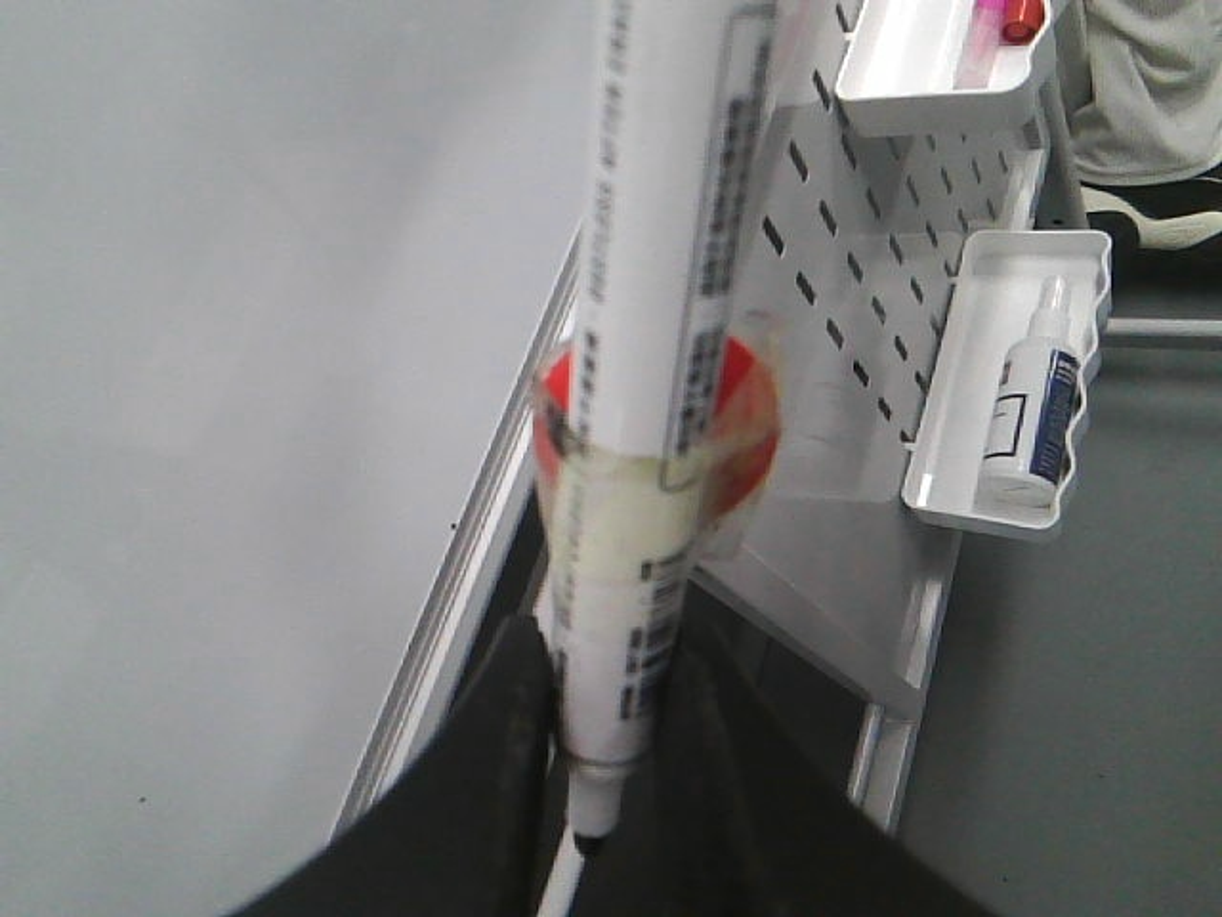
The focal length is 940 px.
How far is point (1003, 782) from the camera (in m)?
0.894
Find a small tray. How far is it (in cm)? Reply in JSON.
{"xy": [946, 505], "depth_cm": 55.2}
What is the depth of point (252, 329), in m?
0.206
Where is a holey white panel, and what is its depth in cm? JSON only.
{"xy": [860, 287], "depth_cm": 48.9}
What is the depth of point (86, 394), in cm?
18.1
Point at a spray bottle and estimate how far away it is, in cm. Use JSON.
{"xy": [1035, 409], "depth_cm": 53.1}
